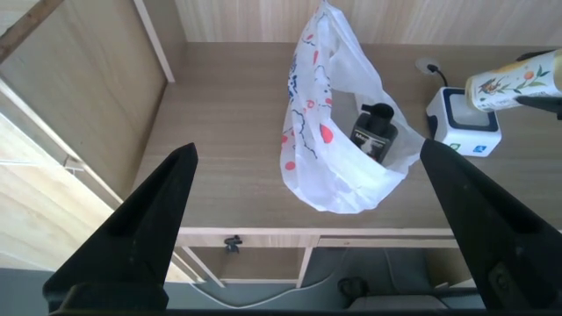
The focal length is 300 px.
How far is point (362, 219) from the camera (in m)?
0.467
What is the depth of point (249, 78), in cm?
65.6
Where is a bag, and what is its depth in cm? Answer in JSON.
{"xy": [336, 179], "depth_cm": 43.4}
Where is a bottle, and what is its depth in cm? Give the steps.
Pixel: (373, 134)
Edges: (356, 120), (393, 138)
Size in the image = sqrt((393 - 356)**2 + (138 - 120)**2) = 41 px
Actual size ~ 6.1 cm
Depth = focal length * actual size / size in the image = 300 * 6.1 / 41 = 44.6 cm
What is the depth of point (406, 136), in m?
0.520
